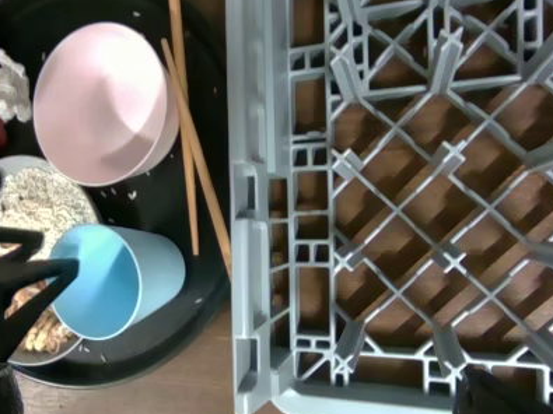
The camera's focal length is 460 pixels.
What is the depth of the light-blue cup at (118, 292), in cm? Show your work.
Real size ≈ 7.2 cm
Endpoints: (118, 227), (118, 333)
Apparent size = 333 − 227 = 106 px
Distance = focal length × real size ÷ apparent size = 460 × 7.2 ÷ 106 = 31.2 cm
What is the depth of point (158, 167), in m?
0.374
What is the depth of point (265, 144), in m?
0.275
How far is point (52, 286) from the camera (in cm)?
29.1
